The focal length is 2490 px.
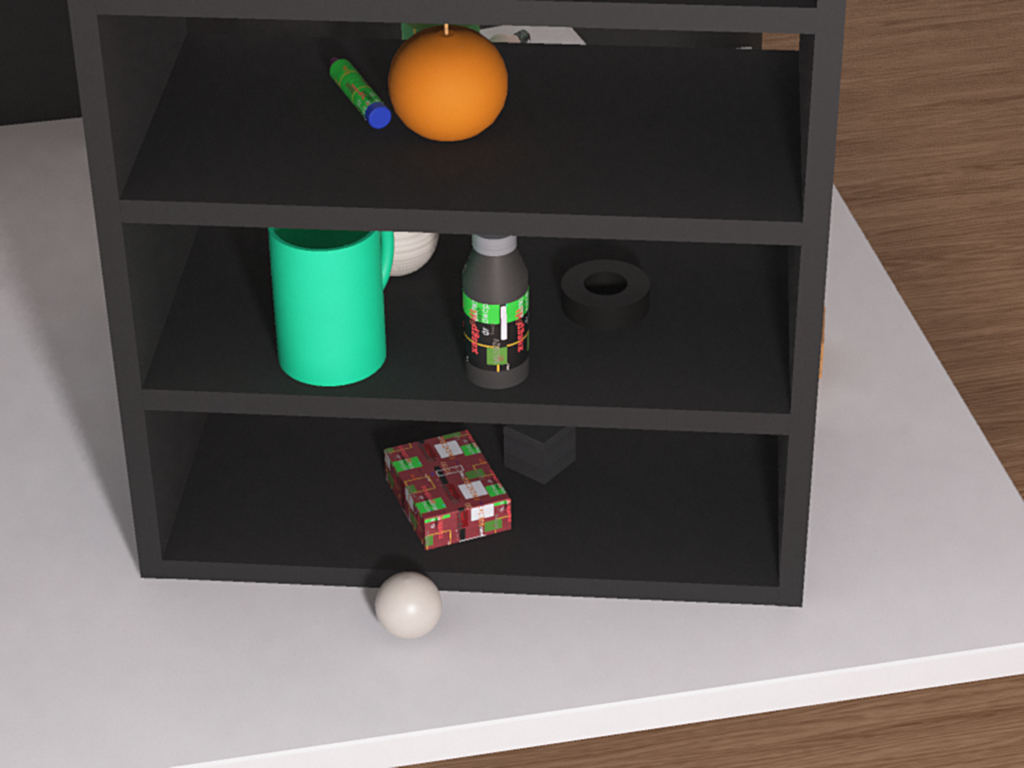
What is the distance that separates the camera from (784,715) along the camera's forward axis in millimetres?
2645

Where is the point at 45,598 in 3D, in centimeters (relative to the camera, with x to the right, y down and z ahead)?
(-34.2, 15.7, 182.6)

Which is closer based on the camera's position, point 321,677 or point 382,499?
point 321,677

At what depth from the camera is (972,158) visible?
11.788 ft

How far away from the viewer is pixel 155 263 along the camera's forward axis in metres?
1.772

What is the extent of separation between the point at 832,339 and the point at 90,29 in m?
0.760

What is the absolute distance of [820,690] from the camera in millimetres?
1758

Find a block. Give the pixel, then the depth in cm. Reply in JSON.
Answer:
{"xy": [538, 450], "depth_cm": 188.5}

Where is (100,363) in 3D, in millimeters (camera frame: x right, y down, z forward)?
(-342, -17, 2072)

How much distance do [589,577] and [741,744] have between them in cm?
85.4

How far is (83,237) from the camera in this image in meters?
2.234

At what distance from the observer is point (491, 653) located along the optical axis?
1771 mm

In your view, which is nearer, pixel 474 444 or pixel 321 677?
pixel 321 677

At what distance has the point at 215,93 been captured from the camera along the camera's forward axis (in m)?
1.772

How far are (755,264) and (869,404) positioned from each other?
20.9cm

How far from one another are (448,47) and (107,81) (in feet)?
0.749

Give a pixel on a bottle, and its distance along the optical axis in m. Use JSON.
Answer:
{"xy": [496, 313], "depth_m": 1.702}

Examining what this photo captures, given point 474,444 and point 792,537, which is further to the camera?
point 474,444

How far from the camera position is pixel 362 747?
1702mm
